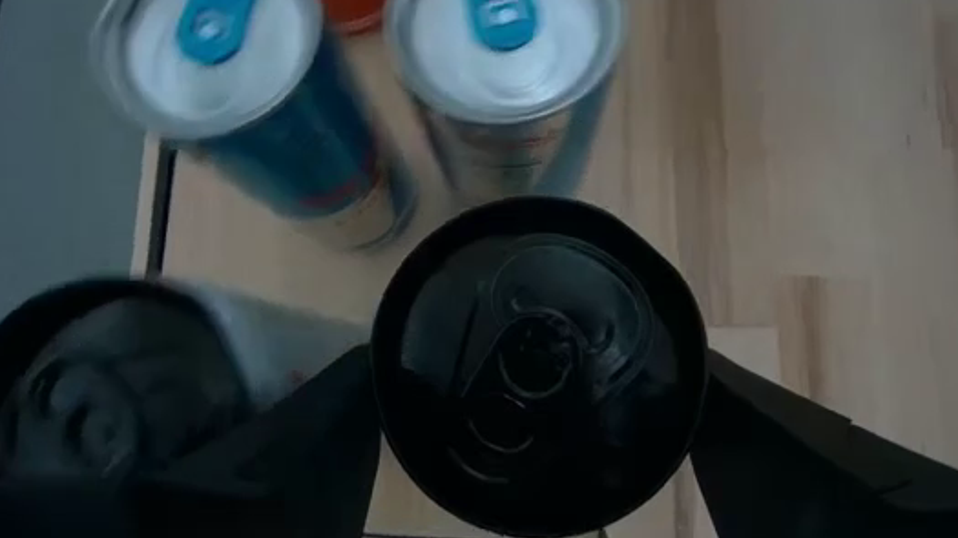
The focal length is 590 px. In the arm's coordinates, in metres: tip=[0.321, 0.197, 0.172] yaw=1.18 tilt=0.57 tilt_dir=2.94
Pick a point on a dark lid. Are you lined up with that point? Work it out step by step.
Dark lid: at (533, 356)
Where the gripper would land: (547, 382)
Offset right in the image ≈ -0.001 m
Offset up in the image ≈ 0.003 m
Image right, in the arm's axes = (cos(yaw), sin(yaw)) = (cos(1.18), sin(1.18)) = (0.381, 0.925)
Image up, in the arm's axes = (-sin(yaw), cos(yaw)) = (-0.925, 0.381)
Move = offset right × image right + offset up × image up = -0.001 × (0.381, 0.925) + 0.003 × (-0.925, 0.381) = (-0.003, 0.000) m
Goal = tip + move = (0.321, 0.197) + (-0.003, 0.000) = (0.318, 0.197) m
Distance to move = √((-0.003)² + 0.000²) = 0.003 m
Lined up (within 0.02 m)? 0.003 < 0.02, so yes
